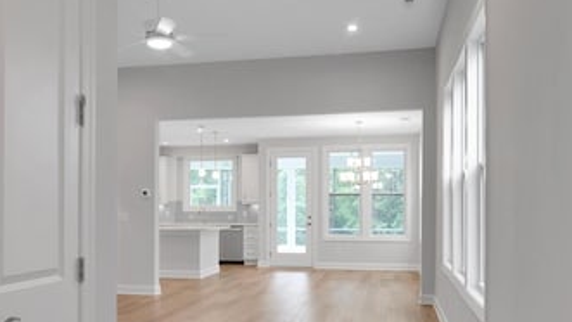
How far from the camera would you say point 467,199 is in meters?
4.66

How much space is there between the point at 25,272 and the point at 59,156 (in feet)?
1.39

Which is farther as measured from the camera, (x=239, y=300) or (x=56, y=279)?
(x=239, y=300)

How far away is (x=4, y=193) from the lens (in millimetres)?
1861

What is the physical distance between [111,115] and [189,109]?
531 cm

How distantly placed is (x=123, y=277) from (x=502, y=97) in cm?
612

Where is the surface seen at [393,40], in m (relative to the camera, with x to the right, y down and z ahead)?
(1.15, -1.31, 6.87)

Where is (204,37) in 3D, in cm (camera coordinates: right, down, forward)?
(-86, -130, 652)

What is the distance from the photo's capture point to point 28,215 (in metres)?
1.99

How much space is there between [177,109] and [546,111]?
20.3ft

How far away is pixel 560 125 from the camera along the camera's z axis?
6.60 ft

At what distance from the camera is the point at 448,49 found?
5.48 m

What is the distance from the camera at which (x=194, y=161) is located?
13.2 meters

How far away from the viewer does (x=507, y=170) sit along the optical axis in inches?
113

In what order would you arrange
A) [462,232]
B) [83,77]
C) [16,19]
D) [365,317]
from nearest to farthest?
[16,19] < [83,77] < [462,232] < [365,317]

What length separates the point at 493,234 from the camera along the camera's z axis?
10.8ft

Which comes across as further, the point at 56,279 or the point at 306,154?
the point at 306,154

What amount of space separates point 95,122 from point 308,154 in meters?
9.35

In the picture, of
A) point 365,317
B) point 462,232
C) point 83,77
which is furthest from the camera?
point 365,317

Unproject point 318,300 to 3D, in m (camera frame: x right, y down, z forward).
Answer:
(0.38, 1.68, 7.78)

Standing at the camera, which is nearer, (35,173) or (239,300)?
(35,173)

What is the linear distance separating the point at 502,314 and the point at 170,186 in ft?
35.3

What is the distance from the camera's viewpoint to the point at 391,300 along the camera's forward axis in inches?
306
